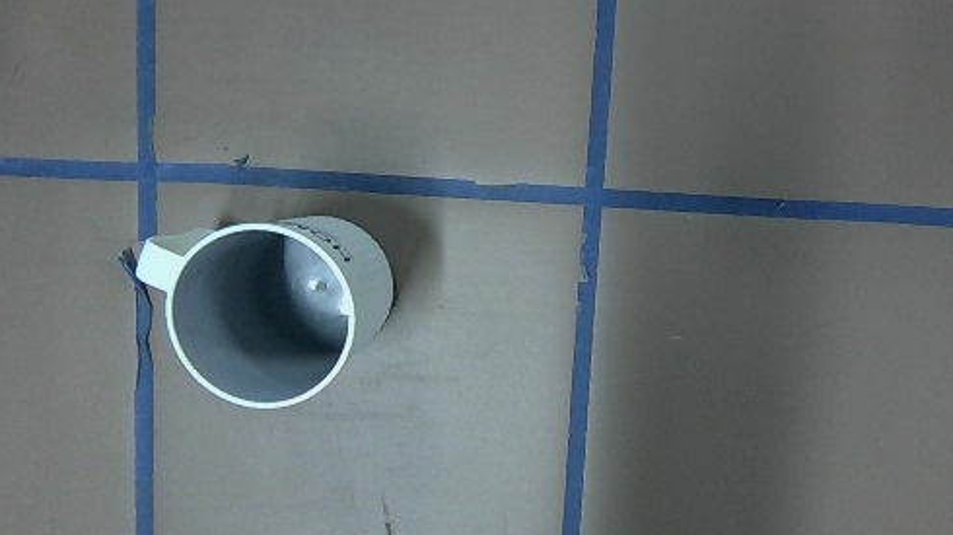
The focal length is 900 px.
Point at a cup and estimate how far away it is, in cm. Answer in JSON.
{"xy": [271, 302], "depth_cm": 49.2}
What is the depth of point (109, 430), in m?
0.50
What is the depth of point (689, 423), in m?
0.50
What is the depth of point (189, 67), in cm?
47.8
